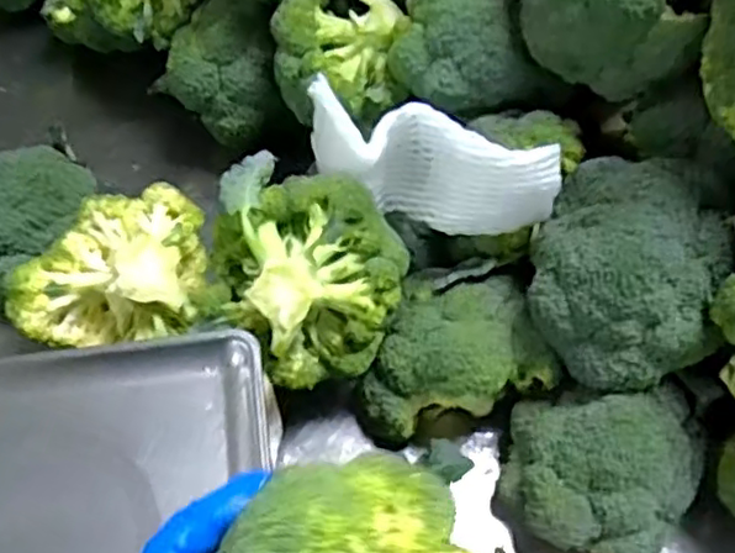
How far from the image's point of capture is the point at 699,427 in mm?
484

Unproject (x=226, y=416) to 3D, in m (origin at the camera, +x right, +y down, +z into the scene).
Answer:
(-0.080, 0.079, 0.441)

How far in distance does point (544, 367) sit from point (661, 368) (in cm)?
7.3

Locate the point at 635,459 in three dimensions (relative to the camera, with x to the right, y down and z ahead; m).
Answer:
(0.153, 0.104, 0.445)

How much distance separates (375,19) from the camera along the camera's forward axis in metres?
0.565

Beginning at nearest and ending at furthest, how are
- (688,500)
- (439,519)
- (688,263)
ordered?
(439,519) < (688,263) < (688,500)

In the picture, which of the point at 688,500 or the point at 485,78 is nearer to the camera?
the point at 688,500

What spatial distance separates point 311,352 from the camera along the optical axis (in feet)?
1.669

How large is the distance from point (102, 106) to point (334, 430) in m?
0.480

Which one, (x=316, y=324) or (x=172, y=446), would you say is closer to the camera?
(x=172, y=446)

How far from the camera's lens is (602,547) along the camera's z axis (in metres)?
0.467

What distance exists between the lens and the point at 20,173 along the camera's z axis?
1.864 ft

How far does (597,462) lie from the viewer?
45.3cm

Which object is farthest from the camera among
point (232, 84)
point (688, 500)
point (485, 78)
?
point (232, 84)

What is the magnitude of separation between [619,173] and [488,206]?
0.079 m

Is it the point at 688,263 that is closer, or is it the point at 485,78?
the point at 688,263

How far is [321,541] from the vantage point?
0.796ft

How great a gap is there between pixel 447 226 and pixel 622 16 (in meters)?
0.159

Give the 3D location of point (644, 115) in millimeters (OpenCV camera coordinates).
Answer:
(187, -108, 525)

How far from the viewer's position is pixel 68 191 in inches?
23.25

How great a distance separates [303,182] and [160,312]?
0.441ft

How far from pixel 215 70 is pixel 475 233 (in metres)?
0.272

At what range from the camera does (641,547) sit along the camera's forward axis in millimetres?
463
